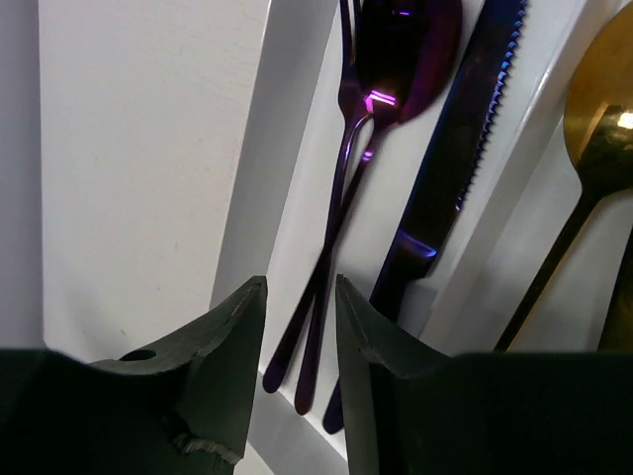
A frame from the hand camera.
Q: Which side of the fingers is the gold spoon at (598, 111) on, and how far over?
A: 8.1 centimetres to the right, roughly.
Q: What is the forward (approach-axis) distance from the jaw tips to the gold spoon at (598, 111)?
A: 1.1 centimetres more.
